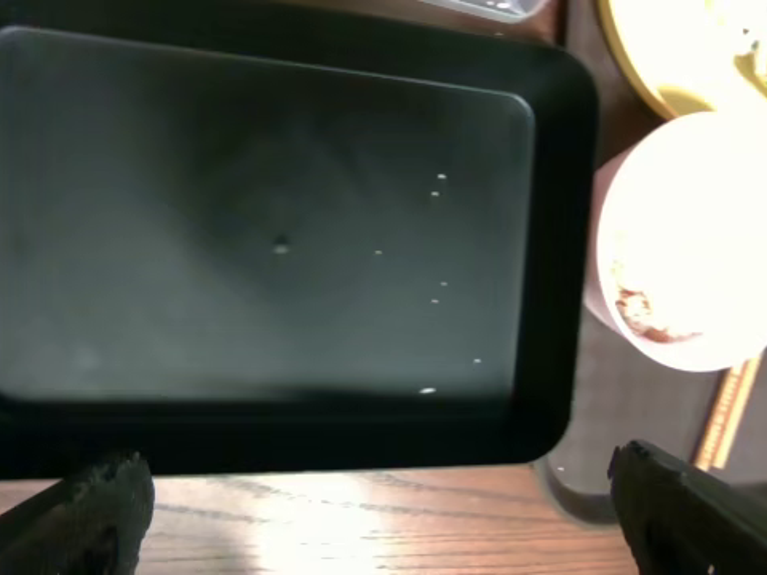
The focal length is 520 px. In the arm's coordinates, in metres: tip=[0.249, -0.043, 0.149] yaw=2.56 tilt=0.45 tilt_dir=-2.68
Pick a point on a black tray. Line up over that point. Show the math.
Black tray: at (182, 245)
Spot straight below the gripper: (295, 336)
Error right in the picture ≈ -0.050 m
Error up in the picture ≈ 0.042 m
Picture right, in the arm's axes = (cos(yaw), sin(yaw)) = (cos(2.56), sin(2.56)) = (-0.836, 0.549)
Picture up, in the arm's axes = (-sin(yaw), cos(yaw)) = (-0.549, -0.836)
Move = error right × picture right + error up × picture up = -0.050 × (-0.836, 0.549) + 0.042 × (-0.549, -0.836) = (0.019, -0.063) m
Target = tip + move = (0.249, -0.043) + (0.019, -0.063) = (0.268, -0.106) m
Length of the move = √(0.019² + (-0.063)²) = 0.066 m
Lined up before the move (within 0.02 m)? 0.066 ≥ 0.02, so no
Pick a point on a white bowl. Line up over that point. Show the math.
White bowl: at (703, 214)
Spot straight below the gripper: (295, 336)
Error right in the picture ≈ 0.212 m
Error up in the picture ≈ 0.063 m
Picture right, in the arm's axes = (cos(yaw), sin(yaw)) = (cos(2.56), sin(2.56)) = (-0.836, 0.549)
Picture up, in the arm's axes = (-sin(yaw), cos(yaw)) = (-0.549, -0.836)
Move = error right × picture right + error up × picture up = 0.212 × (-0.836, 0.549) + 0.063 × (-0.549, -0.836) = (-0.212, 0.064) m
Target = tip + move = (0.249, -0.043) + (-0.212, 0.064) = (0.037, 0.021) m
Length of the move = √((-0.212)² + 0.064²) = 0.221 m
Lined up before the move (within 0.02 m)? 0.221 ≥ 0.02, so no
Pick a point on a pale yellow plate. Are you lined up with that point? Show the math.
Pale yellow plate: at (665, 37)
Spot straight below the gripper: (295, 336)
Error right in the picture ≈ 0.193 m
Error up in the picture ≈ 0.157 m
Picture right, in the arm's axes = (cos(yaw), sin(yaw)) = (cos(2.56), sin(2.56)) = (-0.836, 0.549)
Picture up, in the arm's axes = (-sin(yaw), cos(yaw)) = (-0.549, -0.836)
Move = error right × picture right + error up × picture up = 0.193 × (-0.836, 0.549) + 0.157 × (-0.549, -0.836) = (-0.248, -0.025) m
Target = tip + move = (0.249, -0.043) + (-0.248, -0.025) = (0.001, -0.068) m
Length of the move = √((-0.248)² + (-0.025)²) = 0.249 m
Lined up (within 0.02 m)? 0.249 ≥ 0.02, so no
